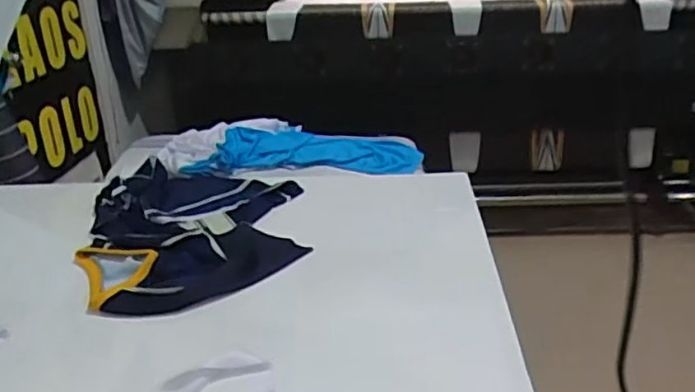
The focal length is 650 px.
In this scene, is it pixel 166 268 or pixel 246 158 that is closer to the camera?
pixel 166 268

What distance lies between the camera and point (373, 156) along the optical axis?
174.4cm

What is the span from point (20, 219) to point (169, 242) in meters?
0.692

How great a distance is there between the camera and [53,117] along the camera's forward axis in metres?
2.616

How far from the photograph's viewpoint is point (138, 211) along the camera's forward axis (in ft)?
4.459

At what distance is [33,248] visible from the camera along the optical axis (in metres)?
1.690

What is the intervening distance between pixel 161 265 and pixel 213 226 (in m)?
0.163

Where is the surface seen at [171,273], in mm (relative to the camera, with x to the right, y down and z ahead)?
(-298, 131, 1122)

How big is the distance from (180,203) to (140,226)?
0.128 metres

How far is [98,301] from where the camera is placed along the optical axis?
1.067 meters

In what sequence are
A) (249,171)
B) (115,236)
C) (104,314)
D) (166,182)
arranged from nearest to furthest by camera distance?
(104,314) < (115,236) < (166,182) < (249,171)

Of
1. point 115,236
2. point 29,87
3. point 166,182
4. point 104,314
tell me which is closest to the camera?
point 104,314

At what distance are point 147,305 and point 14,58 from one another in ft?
5.698

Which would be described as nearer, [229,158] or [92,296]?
[92,296]

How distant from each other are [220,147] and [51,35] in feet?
4.492

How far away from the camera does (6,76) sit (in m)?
2.358

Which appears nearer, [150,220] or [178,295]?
[178,295]

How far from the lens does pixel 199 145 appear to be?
171.7cm

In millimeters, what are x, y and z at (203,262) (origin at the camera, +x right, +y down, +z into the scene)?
(-252, 116, 1159)

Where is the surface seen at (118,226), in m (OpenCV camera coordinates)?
(-0.448, 0.059, 1.301)

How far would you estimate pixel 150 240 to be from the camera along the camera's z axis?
4.068 ft

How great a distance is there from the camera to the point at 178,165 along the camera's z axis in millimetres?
1638

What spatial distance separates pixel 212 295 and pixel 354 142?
2.646ft
